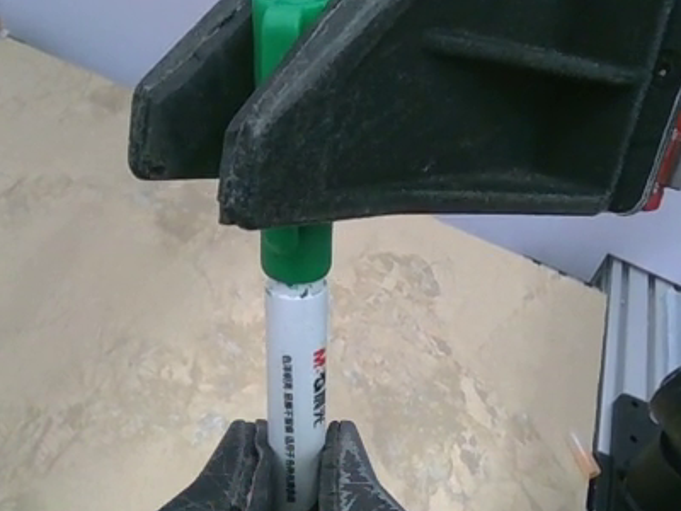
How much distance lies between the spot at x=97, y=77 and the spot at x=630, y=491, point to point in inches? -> 25.8 in
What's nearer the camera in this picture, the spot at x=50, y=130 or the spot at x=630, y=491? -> The spot at x=630, y=491
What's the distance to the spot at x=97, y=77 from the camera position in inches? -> 31.4 in
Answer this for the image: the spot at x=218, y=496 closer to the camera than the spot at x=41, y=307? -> Yes
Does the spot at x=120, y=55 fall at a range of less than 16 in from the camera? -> No
